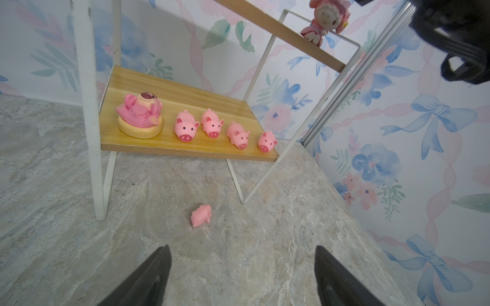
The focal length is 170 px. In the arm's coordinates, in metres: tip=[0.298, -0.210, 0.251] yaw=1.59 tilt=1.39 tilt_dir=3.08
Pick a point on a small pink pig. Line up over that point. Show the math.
Small pink pig: pixel (211, 123)
Spot straight below the gripper: below the picture
Error right in the picture: about -0.029 m
Error up in the picture: about 0.205 m
Picture right, in the arm's axes = (cos(yaw), sin(yaw)) = (cos(1.59), sin(1.59)) = (-0.019, 1.000)
Picture up, in the arm's axes = (-sin(yaw), cos(yaw)) = (-1.000, -0.019)
Move = error right * picture right + error up * picture up = -0.029 * (-0.019, 1.000) + 0.205 * (-1.000, -0.019) = (-0.204, -0.033) m
Target = tip + move = (0.298, -0.210) + (-0.204, -0.033) = (0.094, -0.243) m
Length of the move = sqrt((-0.204)^2 + (-0.033)^2) = 0.207 m
Already lined up (within 0.02 m)? 0.207 >= 0.02, so no
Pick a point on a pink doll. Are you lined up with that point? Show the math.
Pink doll: pixel (332, 14)
Spot straight below the gripper: below the picture
Error right in the picture: about 0.074 m
Error up in the picture: about 0.249 m
Picture right, in the arm's axes = (cos(yaw), sin(yaw)) = (cos(1.59), sin(1.59)) = (-0.019, 1.000)
Picture up, in the arm's axes = (-sin(yaw), cos(yaw)) = (-1.000, -0.019)
Move = error right * picture right + error up * picture up = 0.074 * (-0.019, 1.000) + 0.249 * (-1.000, -0.019) = (-0.250, 0.069) m
Target = tip + move = (0.298, -0.210) + (-0.250, 0.069) = (0.048, -0.141) m
Length of the move = sqrt((-0.250)^2 + 0.069^2) = 0.259 m
Lined up (within 0.02 m)? 0.259 >= 0.02, so no
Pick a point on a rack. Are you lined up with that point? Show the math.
Rack: pixel (179, 97)
Spot straight below the gripper: below the picture
Error right in the picture: about -0.101 m
Error up in the picture: about 0.283 m
Picture right, in the arm's axes = (cos(yaw), sin(yaw)) = (cos(1.59), sin(1.59)) = (-0.019, 1.000)
Picture up, in the arm's axes = (-sin(yaw), cos(yaw)) = (-1.000, -0.019)
Move = error right * picture right + error up * picture up = -0.101 * (-0.019, 1.000) + 0.283 * (-1.000, -0.019) = (-0.281, -0.106) m
Target = tip + move = (0.298, -0.210) + (-0.281, -0.106) = (0.017, -0.316) m
Length of the move = sqrt((-0.281)^2 + (-0.106)^2) = 0.300 m
Lined up (within 0.02 m)? 0.300 >= 0.02, so no
